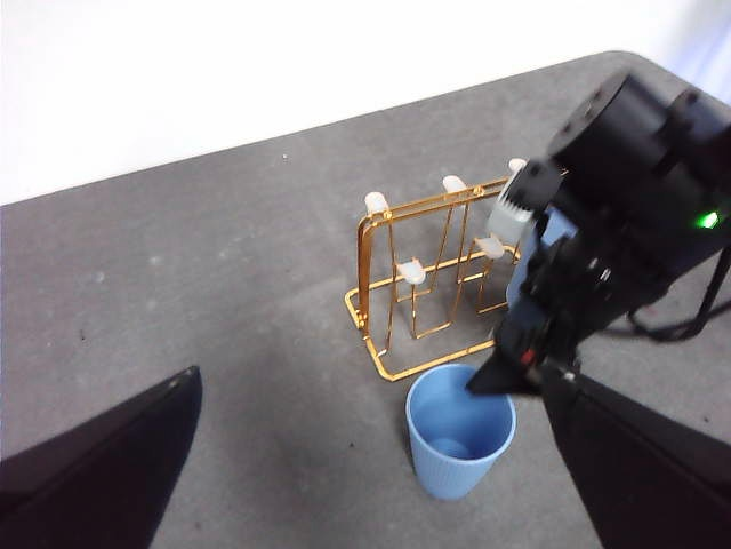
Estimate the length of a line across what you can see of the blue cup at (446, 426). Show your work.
True span ≈ 8.0 cm
Edge pixels: (408, 394), (492, 464)
Span in pixels = √((492 − 408)² + (464 − 394)²) = 109 px
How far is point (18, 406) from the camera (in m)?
0.522
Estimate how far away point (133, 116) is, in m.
0.710
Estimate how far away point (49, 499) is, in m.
0.078
